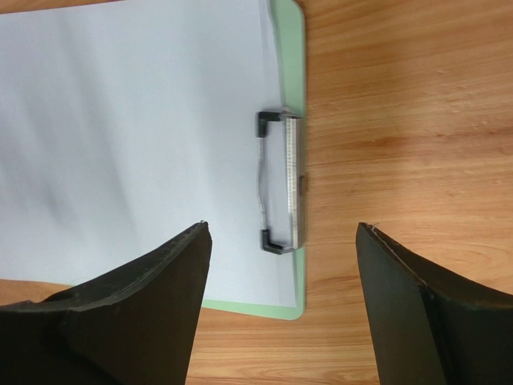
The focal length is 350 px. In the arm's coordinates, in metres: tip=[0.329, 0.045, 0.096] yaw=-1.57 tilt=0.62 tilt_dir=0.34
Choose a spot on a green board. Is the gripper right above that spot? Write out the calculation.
Green board: pixel (292, 80)
Going straight down, the gripper lands at: (311, 181)
Error right in the picture ≈ -0.012 m
Error up in the picture ≈ 0.063 m
Picture right, in the arm's axes = (cos(yaw), sin(yaw)) = (cos(-1.57), sin(-1.57)) = (0.001, -1.000)
Picture up, in the arm's axes = (-sin(yaw), cos(yaw)) = (1.000, 0.001)
Move = error right × picture right + error up × picture up = -0.012 × (0.001, -1.000) + 0.063 × (1.000, 0.001) = (0.063, 0.012) m
New position = tip + move = (0.329, 0.045) + (0.063, 0.012) = (0.392, 0.057) m
Distance to move = √(0.063² + 0.012²) = 0.064 m
Lined up (within 0.02 m)? 0.064 ≥ 0.02, so no
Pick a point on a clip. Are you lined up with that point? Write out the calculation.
Clip: pixel (286, 180)
Going straight down, the gripper lands at: (311, 181)
Error right in the picture ≈ -0.016 m
Error up in the picture ≈ 0.001 m
Picture right, in the arm's axes = (cos(yaw), sin(yaw)) = (cos(-1.57), sin(-1.57)) = (0.001, -1.000)
Picture up, in the arm's axes = (-sin(yaw), cos(yaw)) = (1.000, 0.001)
Move = error right × picture right + error up × picture up = -0.016 × (0.001, -1.000) + 0.001 × (1.000, 0.001) = (0.001, 0.016) m
New position = tip + move = (0.329, 0.045) + (0.001, 0.016) = (0.330, 0.061) m
Distance to move = √(0.001² + 0.016²) = 0.016 m
Lined up (within 0.02 m)? 0.016 < 0.02, so yes
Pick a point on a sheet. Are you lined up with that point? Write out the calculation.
Sheet: pixel (106, 120)
Going straight down, the gripper lands at: (311, 181)
Error right in the picture ≈ -0.147 m
Error up in the picture ≈ 0.038 m
Picture right, in the arm's axes = (cos(yaw), sin(yaw)) = (cos(-1.57), sin(-1.57)) = (0.001, -1.000)
Picture up, in the arm's axes = (-sin(yaw), cos(yaw)) = (1.000, 0.001)
Move = error right × picture right + error up × picture up = -0.147 × (0.001, -1.000) + 0.038 × (1.000, 0.001) = (0.038, 0.147) m
New position = tip + move = (0.329, 0.045) + (0.038, 0.147) = (0.367, 0.192) m
Distance to move = √(0.038² + 0.147²) = 0.152 m
Lined up (within 0.02 m)? 0.152 ≥ 0.02, so no
